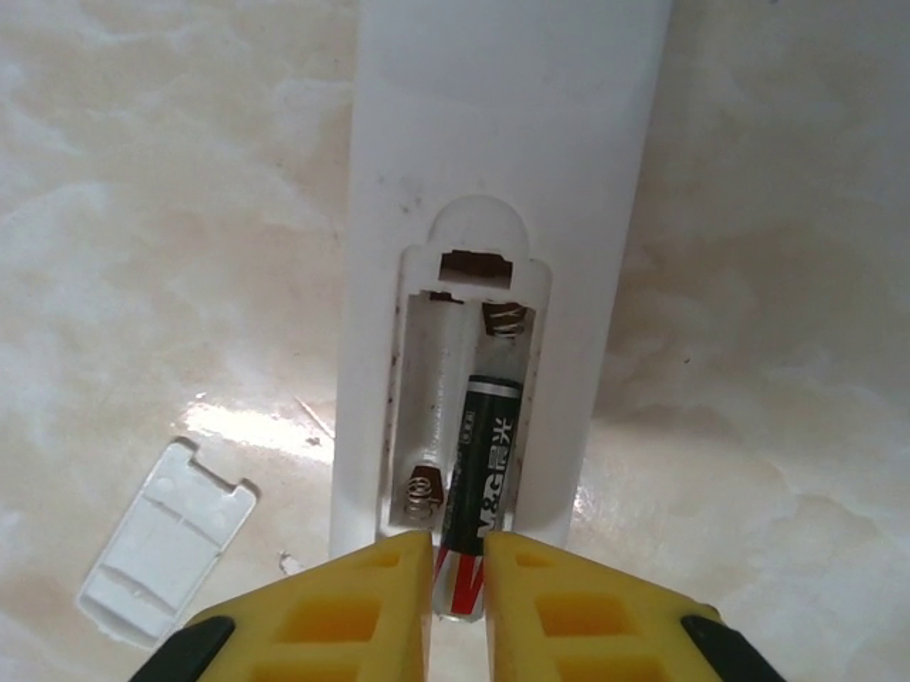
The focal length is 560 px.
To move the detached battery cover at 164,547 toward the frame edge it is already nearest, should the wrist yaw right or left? right
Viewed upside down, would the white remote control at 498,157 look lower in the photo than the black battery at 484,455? yes
